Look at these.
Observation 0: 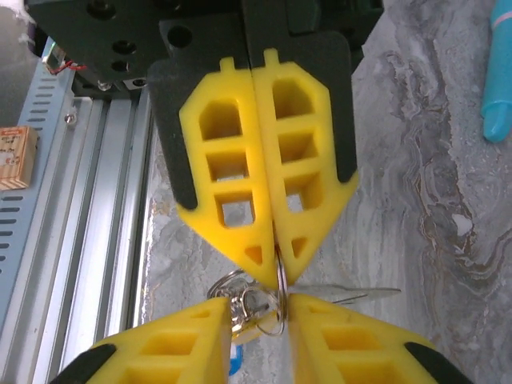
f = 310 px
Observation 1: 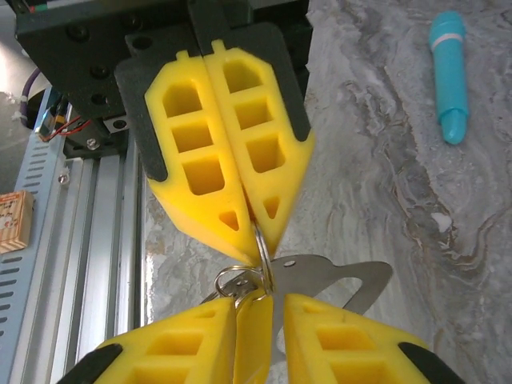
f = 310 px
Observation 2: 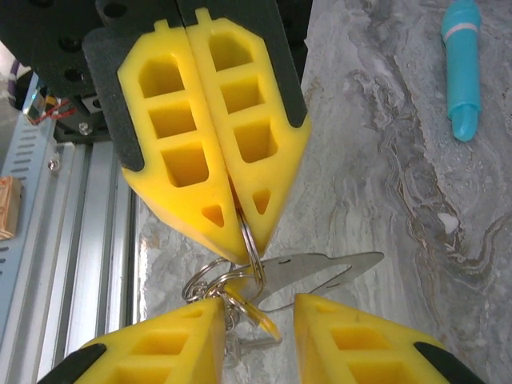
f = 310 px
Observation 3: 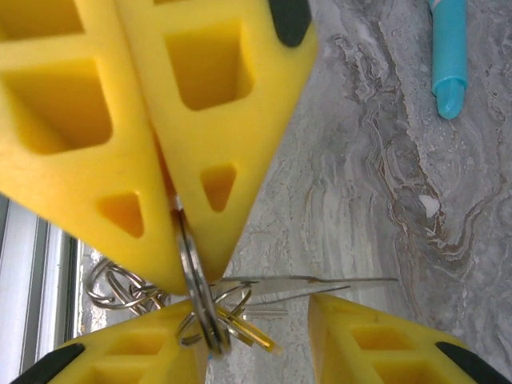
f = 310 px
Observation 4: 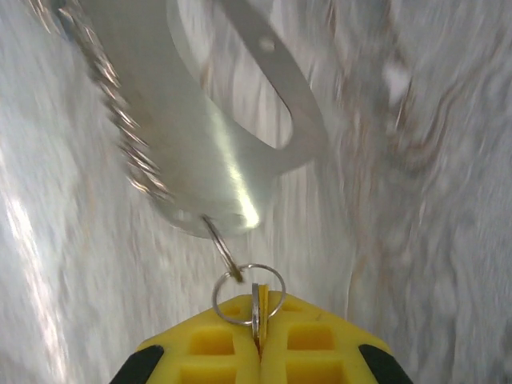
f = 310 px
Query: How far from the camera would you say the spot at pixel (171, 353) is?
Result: 62 mm
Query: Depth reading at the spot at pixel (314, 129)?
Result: 170 mm
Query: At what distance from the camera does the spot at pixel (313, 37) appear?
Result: 172 mm
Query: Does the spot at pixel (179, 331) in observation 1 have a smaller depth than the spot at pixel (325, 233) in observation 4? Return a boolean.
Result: true
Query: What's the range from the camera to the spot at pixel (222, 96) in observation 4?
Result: 158 mm
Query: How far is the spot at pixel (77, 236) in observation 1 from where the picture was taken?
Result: 304 mm
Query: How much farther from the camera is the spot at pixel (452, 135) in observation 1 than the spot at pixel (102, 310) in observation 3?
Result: 135 mm
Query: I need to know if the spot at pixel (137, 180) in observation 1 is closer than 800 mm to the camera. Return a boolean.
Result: true
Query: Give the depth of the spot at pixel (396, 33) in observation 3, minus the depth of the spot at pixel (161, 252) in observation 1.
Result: 89 mm
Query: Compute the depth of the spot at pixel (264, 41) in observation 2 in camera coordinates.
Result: 85 mm
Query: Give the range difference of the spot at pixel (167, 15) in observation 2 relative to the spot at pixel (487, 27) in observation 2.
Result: -378 mm
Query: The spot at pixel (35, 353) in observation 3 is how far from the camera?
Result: 196 mm
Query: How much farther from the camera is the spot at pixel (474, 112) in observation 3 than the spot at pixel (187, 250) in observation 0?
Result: 69 mm
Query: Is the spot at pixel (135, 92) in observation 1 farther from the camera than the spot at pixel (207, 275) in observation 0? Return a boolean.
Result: false
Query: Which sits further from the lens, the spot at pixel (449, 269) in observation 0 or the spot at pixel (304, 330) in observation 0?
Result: the spot at pixel (449, 269) in observation 0
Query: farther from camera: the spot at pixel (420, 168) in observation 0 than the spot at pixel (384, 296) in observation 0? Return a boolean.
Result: true
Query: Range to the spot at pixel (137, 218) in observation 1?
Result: 315 mm
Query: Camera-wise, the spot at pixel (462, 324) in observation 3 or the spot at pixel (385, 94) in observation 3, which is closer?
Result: the spot at pixel (462, 324) in observation 3
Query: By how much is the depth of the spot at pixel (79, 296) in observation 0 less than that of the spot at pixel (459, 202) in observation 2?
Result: 58 mm
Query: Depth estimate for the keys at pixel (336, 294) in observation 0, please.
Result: 259 mm
